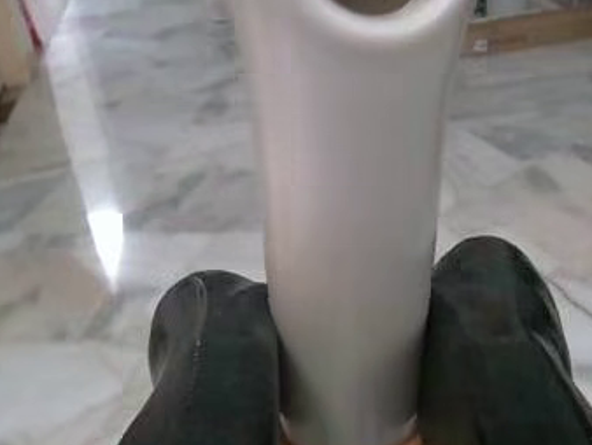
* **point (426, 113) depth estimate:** 7.0 cm
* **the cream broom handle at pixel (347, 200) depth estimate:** 7.3 cm
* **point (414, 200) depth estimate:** 7.6 cm
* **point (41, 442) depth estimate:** 111.0 cm
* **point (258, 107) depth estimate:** 7.2 cm
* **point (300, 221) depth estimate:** 7.6 cm
